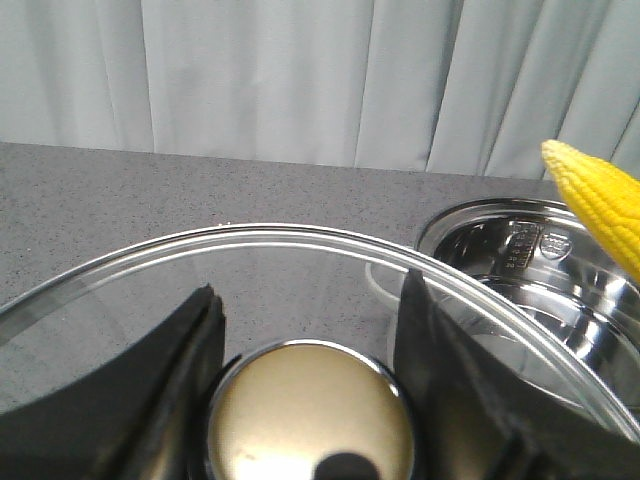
- Let me know the depth of the point at (494, 247). Measure in inches.
- 18.7 inches
- farther from camera: the point at (166, 99) than the point at (526, 348)? (Y/N)
- Y
- Can you tell me which is farther away, the point at (142, 84) or the point at (324, 366)?
- the point at (142, 84)
- The point at (15, 307) or the point at (179, 459): which one is nearer the camera?
- the point at (179, 459)
